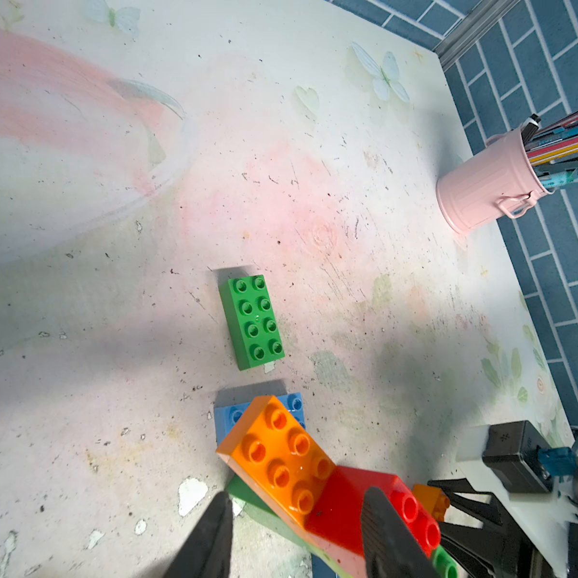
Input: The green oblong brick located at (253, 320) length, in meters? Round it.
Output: 0.06 meters
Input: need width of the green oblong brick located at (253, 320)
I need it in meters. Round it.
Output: 0.04 meters
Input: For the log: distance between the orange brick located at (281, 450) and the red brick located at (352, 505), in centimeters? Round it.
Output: 4 centimeters
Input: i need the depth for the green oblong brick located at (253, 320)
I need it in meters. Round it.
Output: 0.24 meters
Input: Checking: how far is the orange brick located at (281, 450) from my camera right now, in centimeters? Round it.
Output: 14 centimeters
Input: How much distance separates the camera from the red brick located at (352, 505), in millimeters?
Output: 135 millimeters
